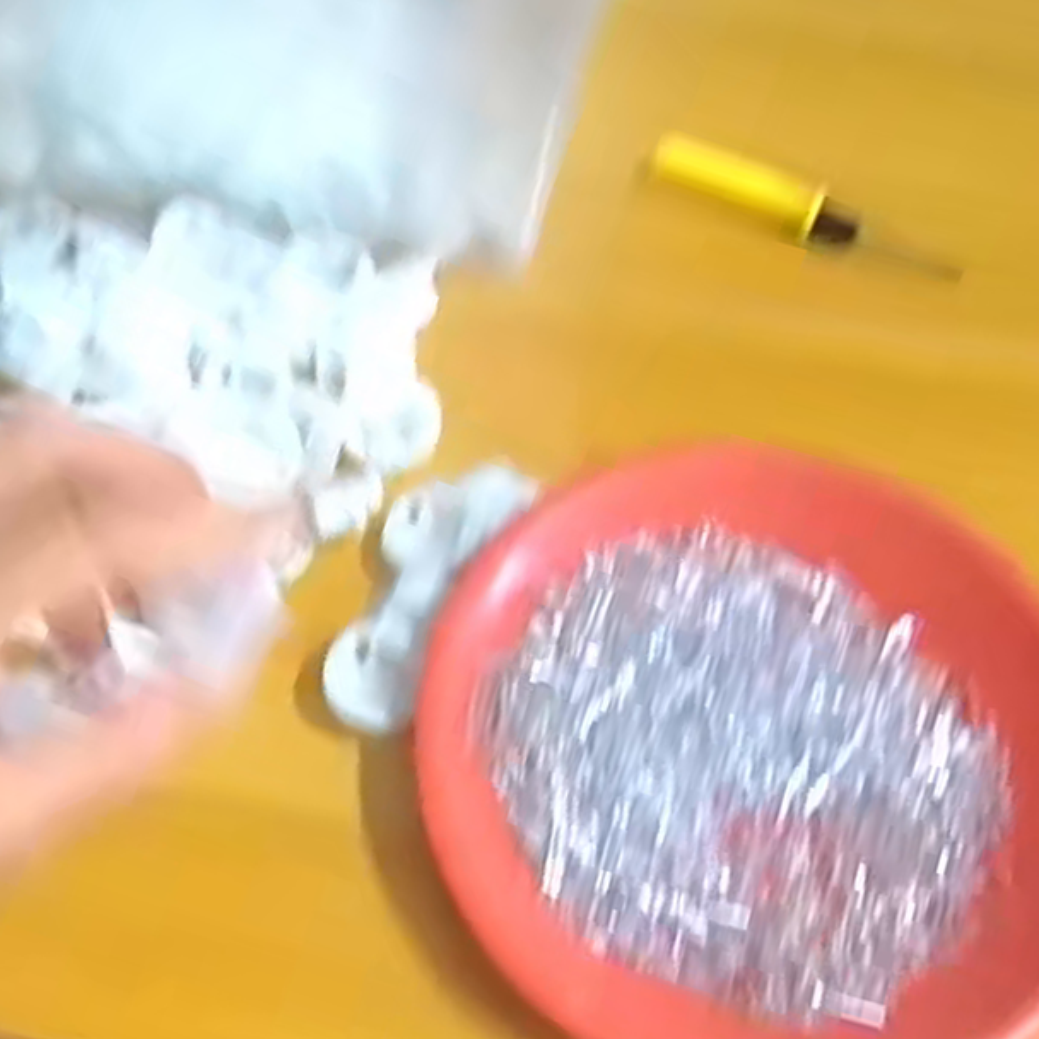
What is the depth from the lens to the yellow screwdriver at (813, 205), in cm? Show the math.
Edges: (656, 143), (957, 280)
True size across the line of sight ≈ 12.7 cm
Size in pixels = sqrt((957 - 656)^2 + (280 - 143)^2) = 331 px
Focal length ≈ 1280 px
Distance = focal length * true size / size in pixels = 1280 * 12.7 / 331 = 49.1 cm
